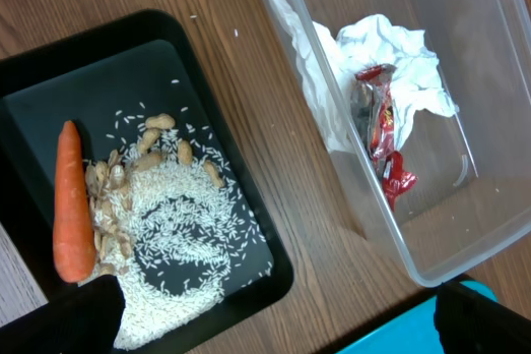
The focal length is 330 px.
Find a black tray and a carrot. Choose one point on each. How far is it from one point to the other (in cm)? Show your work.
Black tray: at (11, 174), depth ≈ 27.4 cm
Carrot: at (74, 252), depth ≈ 26.8 cm
Difference across the image ≈ 8.6 cm
Depth difference = 27.4 - 26.8 = 0.6 cm
Straight-line distance = sqrt(difference across the image^2 + depth difference^2) = sqrt(8.6^2 + 0.6^2) = 8.6 cm
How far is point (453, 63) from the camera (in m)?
0.360
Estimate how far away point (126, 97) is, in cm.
29.4
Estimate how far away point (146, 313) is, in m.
0.308
